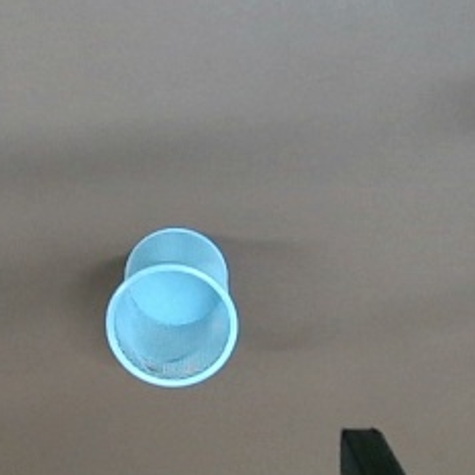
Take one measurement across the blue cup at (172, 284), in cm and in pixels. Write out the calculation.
True size ~ 12.4 cm
Opposite edges: (172, 229), (172, 386)
Apparent size = 386 - 229 = 157 px
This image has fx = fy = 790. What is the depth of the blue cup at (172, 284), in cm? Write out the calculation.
Distance from the camera = focal length * true size / apparent size = 790 * 12.4 / 157 = 62.4 cm
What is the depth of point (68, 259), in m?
0.637
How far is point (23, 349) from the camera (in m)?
0.653
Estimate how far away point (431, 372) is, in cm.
63.7
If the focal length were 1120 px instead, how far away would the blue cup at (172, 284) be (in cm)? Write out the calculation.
Distance from the camera = focal length * true size / apparent size = 1120 * 12.4 / 157 = 88.5 cm
